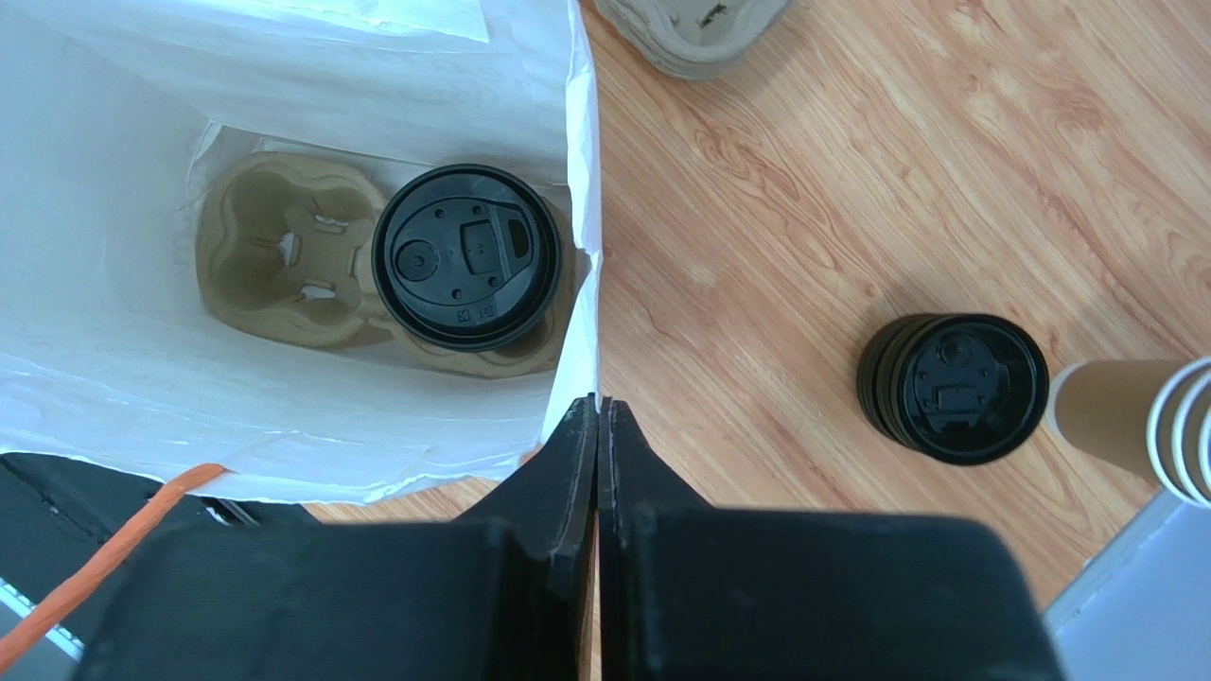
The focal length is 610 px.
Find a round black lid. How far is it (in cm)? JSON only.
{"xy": [973, 386], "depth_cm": 37.0}
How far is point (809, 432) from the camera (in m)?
0.422
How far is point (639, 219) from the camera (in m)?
0.405
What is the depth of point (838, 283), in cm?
41.7
